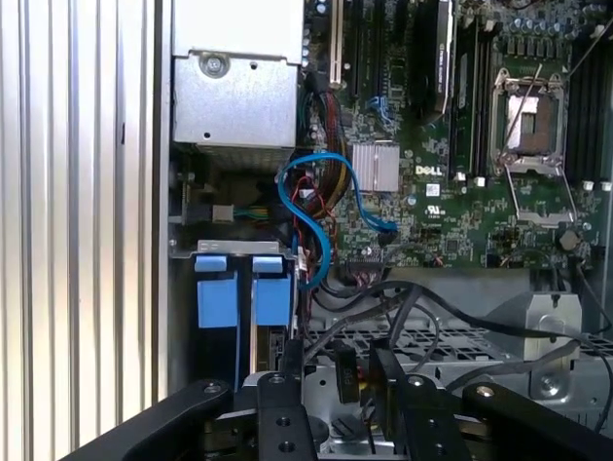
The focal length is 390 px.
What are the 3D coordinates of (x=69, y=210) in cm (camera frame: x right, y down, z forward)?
(-21.2, -1.8, 34.2)

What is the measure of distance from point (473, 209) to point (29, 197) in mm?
411

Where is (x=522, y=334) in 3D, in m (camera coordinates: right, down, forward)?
(0.170, 0.082, 0.300)

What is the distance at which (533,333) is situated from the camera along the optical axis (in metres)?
0.297

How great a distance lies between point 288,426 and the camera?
0.305ft

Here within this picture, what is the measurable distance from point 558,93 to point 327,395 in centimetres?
36.3

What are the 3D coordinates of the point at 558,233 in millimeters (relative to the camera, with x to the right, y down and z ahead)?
(259, 3, 392)

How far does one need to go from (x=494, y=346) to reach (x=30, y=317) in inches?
16.22

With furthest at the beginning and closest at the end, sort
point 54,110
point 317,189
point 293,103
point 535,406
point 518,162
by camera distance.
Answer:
point 518,162, point 54,110, point 317,189, point 293,103, point 535,406

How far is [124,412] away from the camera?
1.159ft

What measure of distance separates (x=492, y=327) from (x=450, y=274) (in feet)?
0.250

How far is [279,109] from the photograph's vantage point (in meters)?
0.203

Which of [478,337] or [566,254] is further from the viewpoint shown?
[566,254]

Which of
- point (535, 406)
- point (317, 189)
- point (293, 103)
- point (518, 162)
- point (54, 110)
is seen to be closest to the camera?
point (535, 406)

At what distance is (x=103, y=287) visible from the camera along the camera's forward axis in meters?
0.349

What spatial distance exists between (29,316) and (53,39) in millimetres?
246

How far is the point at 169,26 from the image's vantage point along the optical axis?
0.191 meters

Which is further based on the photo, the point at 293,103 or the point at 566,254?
the point at 566,254

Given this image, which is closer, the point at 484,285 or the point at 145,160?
the point at 145,160

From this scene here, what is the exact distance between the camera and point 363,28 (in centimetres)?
35.1

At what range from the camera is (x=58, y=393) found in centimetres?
34.5

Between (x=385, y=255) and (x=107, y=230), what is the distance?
25.8cm

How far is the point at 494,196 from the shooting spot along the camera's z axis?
0.381 meters
